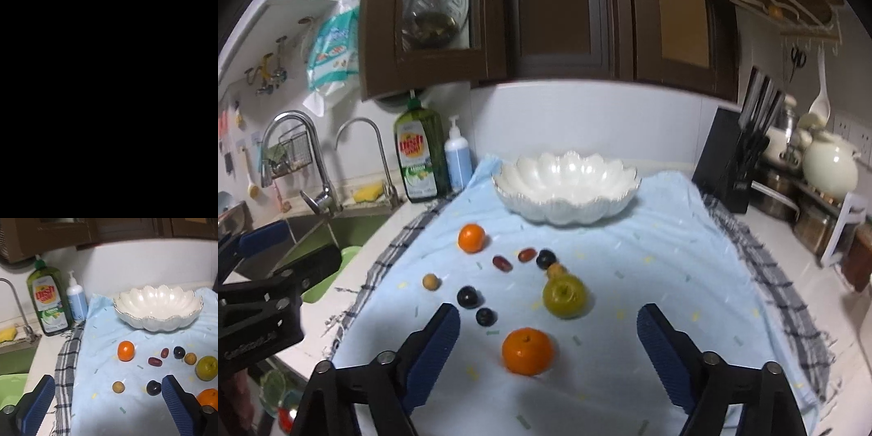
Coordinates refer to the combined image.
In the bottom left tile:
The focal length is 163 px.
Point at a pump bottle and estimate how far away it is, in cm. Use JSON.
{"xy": [77, 299], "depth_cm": 52.7}
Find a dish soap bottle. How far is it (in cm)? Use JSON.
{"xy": [49, 301], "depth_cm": 47.2}
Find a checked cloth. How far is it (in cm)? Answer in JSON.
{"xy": [68, 365], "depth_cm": 38.5}
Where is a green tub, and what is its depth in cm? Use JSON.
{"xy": [4, 396], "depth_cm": 55.8}
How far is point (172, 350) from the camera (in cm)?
36.8
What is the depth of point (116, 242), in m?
0.54
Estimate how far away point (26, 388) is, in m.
0.33
